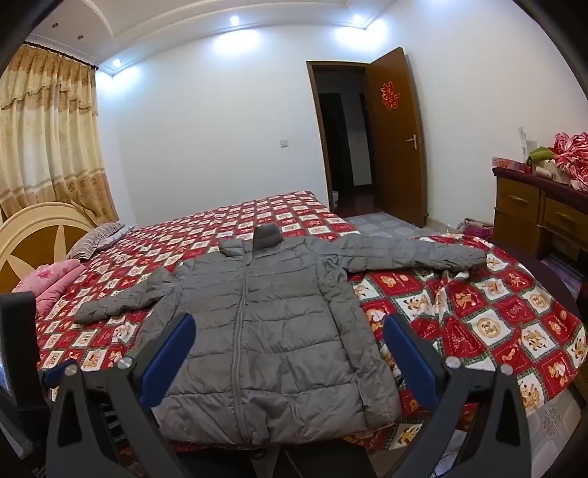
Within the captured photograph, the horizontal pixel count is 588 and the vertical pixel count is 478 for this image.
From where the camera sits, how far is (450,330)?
0.794 feet

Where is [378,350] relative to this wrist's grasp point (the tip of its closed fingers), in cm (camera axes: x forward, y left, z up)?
(14.6, -12.7, -10.5)

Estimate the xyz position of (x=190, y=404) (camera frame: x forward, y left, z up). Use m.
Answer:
(0.241, 0.137, -0.218)

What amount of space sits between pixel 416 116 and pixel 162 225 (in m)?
2.521

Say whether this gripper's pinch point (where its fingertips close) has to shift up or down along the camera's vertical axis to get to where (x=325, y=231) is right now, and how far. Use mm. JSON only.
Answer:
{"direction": "up", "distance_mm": 101}

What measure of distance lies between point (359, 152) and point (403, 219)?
7.105 feet

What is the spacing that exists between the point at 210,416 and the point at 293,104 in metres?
2.731

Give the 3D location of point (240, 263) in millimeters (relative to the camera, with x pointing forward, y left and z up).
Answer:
(636, 132, -39)

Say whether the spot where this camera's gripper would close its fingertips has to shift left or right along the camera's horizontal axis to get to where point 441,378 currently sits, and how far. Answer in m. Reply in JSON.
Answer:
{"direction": "right", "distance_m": 0.060}

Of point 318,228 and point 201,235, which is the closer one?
point 318,228

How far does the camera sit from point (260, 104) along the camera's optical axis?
214.9 centimetres

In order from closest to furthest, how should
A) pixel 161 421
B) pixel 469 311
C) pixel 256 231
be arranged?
1. pixel 161 421
2. pixel 469 311
3. pixel 256 231

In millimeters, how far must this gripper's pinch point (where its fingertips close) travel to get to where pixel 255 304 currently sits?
313

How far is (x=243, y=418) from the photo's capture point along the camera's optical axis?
8.85 inches

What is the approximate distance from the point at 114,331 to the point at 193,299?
234 millimetres

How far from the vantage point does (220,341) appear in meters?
0.346

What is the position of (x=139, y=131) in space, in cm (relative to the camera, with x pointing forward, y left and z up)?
(198.8, 176.5, 140.9)

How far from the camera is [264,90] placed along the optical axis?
208.5 centimetres

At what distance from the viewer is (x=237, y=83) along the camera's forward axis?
2004 millimetres

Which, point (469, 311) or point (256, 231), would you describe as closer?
point (469, 311)

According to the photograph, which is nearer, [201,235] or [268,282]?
[268,282]

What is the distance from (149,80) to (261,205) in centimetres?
233.7

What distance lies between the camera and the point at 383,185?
2.741m

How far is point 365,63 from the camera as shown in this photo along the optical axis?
1.989 m

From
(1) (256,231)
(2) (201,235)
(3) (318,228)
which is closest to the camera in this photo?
(1) (256,231)

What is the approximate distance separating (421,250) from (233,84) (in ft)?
8.524

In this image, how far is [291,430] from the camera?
223 millimetres
